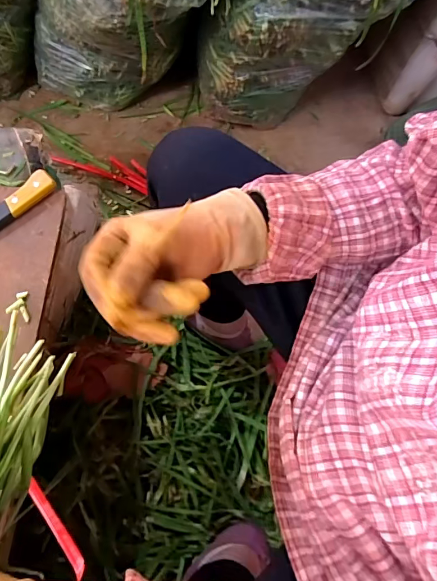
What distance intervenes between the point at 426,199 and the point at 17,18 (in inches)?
34.66

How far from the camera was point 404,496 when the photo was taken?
0.982 feet

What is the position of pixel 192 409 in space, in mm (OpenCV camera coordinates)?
(-51, 181, 700)

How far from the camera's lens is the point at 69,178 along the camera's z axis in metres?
0.865

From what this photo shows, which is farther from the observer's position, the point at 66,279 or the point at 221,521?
the point at 221,521

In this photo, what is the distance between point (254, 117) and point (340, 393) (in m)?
0.720

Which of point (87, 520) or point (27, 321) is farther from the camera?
point (87, 520)

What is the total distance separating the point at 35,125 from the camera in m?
0.873

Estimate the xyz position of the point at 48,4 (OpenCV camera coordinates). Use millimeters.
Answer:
(-344, -580, 663)

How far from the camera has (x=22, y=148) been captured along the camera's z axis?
475 millimetres

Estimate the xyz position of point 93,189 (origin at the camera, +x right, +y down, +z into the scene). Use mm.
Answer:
(-295, -240, 864)

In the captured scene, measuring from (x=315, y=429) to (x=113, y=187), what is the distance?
27.33 inches

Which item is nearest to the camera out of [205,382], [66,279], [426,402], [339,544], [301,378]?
[426,402]

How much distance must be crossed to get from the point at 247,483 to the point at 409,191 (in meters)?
0.557

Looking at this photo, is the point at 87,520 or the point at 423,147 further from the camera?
the point at 87,520

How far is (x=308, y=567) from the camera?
388mm

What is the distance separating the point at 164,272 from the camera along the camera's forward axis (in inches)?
11.58

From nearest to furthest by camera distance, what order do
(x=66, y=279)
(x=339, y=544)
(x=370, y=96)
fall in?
(x=339, y=544), (x=66, y=279), (x=370, y=96)

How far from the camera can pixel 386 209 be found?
35.7cm

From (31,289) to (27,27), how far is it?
2.379 ft

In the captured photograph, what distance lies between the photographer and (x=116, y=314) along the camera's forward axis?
247 millimetres

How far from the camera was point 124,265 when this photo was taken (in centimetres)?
25.5

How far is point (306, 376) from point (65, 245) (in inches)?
16.92
